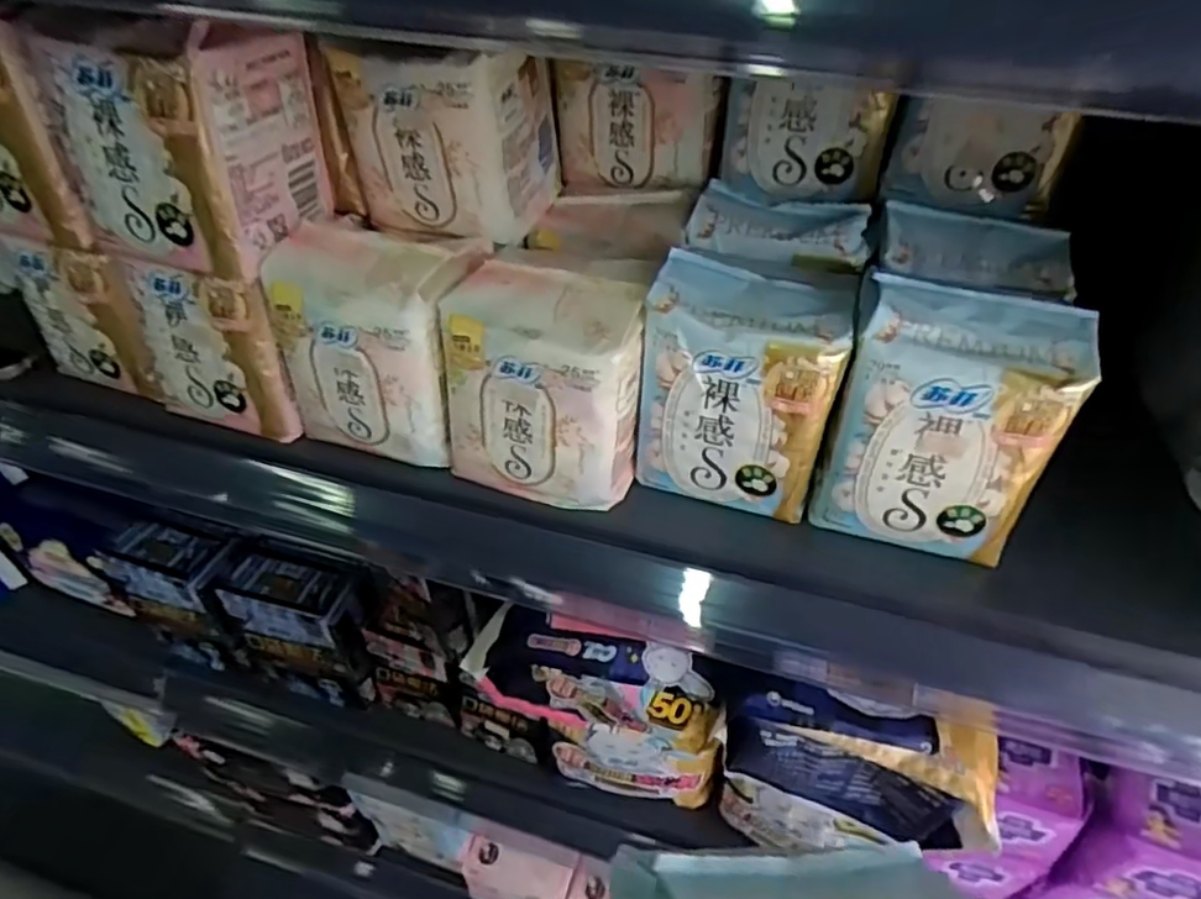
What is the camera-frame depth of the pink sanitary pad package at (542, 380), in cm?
39.6
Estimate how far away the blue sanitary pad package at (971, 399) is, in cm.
36.1
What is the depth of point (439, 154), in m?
0.39
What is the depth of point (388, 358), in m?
0.38
